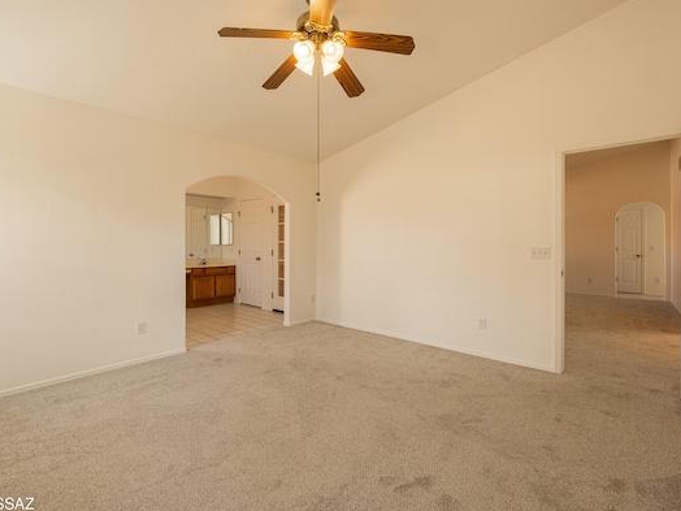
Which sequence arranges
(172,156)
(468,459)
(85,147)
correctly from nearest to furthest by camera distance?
(468,459), (85,147), (172,156)

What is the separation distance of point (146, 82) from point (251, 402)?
286 centimetres

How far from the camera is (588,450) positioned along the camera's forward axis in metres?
2.05

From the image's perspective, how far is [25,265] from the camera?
111 inches

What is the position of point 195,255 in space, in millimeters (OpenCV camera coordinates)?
(-3065, -6, 7144)

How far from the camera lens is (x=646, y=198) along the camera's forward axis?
7421mm

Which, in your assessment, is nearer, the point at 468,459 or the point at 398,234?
the point at 468,459

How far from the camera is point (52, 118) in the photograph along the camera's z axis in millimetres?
2924

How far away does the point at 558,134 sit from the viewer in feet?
10.8

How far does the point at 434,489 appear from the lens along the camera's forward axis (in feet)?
5.66

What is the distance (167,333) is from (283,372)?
4.84ft

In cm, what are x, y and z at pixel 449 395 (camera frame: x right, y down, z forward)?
(88, 114, 280)

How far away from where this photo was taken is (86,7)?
7.02ft

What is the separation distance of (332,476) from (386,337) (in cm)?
283

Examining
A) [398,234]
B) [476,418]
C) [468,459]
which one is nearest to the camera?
[468,459]

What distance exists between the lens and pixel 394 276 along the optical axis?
181 inches

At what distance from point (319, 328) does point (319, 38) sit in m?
3.83

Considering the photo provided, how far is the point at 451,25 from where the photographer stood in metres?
2.86

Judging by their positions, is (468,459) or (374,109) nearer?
(468,459)

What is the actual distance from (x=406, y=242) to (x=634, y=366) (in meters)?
2.64

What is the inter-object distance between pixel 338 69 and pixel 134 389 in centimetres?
302

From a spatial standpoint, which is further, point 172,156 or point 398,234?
point 398,234

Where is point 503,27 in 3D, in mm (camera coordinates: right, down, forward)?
(1441, -2014, 2999)
